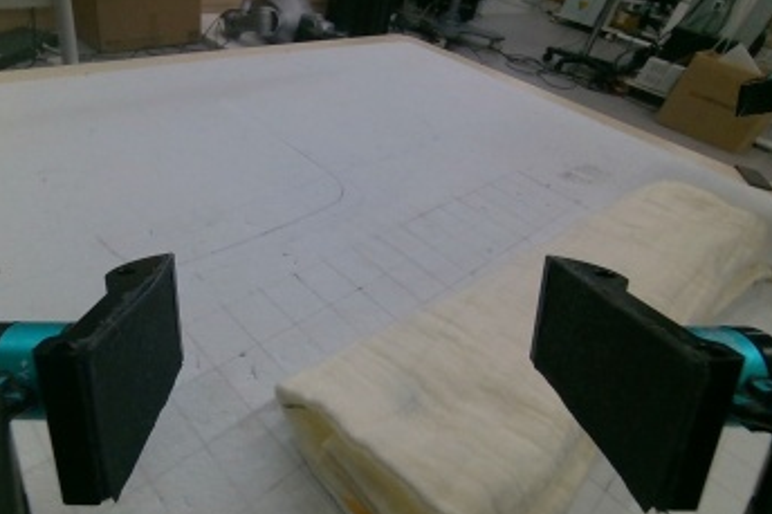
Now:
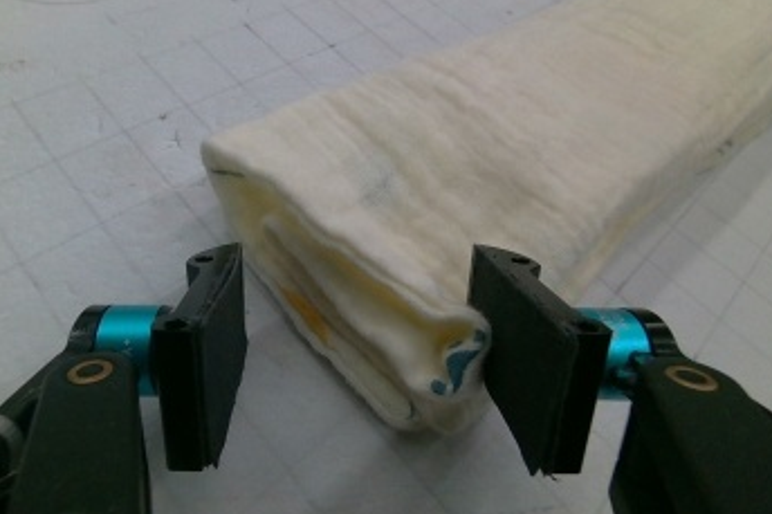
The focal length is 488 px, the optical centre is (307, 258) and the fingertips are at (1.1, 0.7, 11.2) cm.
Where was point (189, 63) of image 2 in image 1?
[257, 309]
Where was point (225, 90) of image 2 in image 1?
[285, 330]
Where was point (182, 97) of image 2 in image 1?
[255, 337]
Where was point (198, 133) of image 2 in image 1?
[269, 367]
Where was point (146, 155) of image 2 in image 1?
[233, 387]
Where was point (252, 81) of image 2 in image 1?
[304, 322]
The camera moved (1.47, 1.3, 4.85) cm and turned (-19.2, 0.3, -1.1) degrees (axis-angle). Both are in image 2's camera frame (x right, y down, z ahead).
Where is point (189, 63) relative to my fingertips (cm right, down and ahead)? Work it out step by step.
Match in image 1: (257, 309)
Lens distortion: small
Corrected for the turn = (257, 309) rotated by (19.2, -0.3, 1.1) degrees = (254, 142)
Parallax in y = 142 − 63 = 79 px
Pixels from centre = 142 − 258 = -116 px
Depth = (focal length × move down − pixels from centre × move ahead) / parallax = (488 × 1.3 − (-116) × 4.85) / 79 = (634.4 − (-562.6)) / 79 = 1197 / 79 = 15.2 cm
Right of the camera = (x − centre x) × depth / focal length = (189 − 307) × 15.2 / 488 = -3.7 cm
Down from the camera = (y − centre y) × depth / focal length = (63 − 258) × 15.2 / 488 = -6.1 cm
From the fingertips = (right, down, depth) − fingertips = (-3.7, -6.1, 15.2) − (1.1, 0.7, 11.2) = (-4.8, -6.8, 4.0) cm
Between the fingers? no
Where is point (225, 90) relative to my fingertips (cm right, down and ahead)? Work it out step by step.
Match in image 1: (285, 330)
Lens distortion: small
Corrected for the turn = (285, 330) rotated by (19.2, -0.3, 1.1) degrees = (282, 164)
Parallax in y = 164 − 90 = 74 px
Pixels from centre = 164 − 258 = -94 px
Depth = (focal length × move down − pixels from centre × move ahead) / parallax = (488 × 1.3 − (-94) × 4.85) / 74 = (634.4 − (-455.9)) / 74 = 1090.3 / 74 = 14.7 cm
Right of the camera = (x − centre x) × depth / focal length = (225 − 307) × 14.7 / 488 = -2.5 cm
Down from the camera = (y − centre y) × depth / focal length = (90 − 258) × 14.7 / 488 = -5.1 cm
From the fingertips = (right, down, depth) − fingertips = (-2.5, -5.1, 14.7) − (1.1, 0.7, 11.2) = (-3.6, -5.8, 3.5) cm
Between the fingers? no
